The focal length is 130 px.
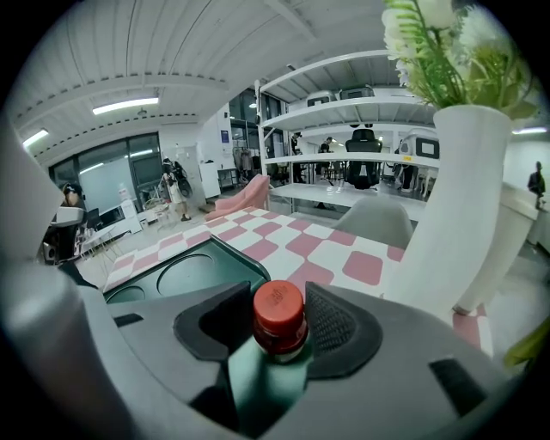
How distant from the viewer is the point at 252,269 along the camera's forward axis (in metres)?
0.15

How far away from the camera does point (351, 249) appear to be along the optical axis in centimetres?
26.7

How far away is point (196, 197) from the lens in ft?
11.21

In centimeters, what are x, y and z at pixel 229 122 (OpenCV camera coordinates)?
(-173.7, -351.6, 387.6)

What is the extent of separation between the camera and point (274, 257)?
272mm

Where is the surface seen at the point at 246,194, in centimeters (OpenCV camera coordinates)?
(-41.2, -33.4, 168.0)

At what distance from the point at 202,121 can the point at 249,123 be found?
2095 millimetres

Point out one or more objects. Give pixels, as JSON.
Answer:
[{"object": "red cap", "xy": [278, 313]}]

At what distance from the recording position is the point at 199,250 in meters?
0.18

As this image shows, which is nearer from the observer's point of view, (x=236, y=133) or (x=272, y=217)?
(x=272, y=217)

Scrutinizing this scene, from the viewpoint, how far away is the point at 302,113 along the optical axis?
0.96 m

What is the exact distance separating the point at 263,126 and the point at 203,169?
2909 mm

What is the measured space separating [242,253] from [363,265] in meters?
0.23

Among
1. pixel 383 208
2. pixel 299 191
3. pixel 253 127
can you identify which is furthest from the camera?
pixel 253 127

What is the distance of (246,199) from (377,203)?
1006mm

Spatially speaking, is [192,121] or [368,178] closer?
[368,178]

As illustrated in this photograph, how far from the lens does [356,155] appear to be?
845mm

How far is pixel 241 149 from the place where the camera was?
15.003ft
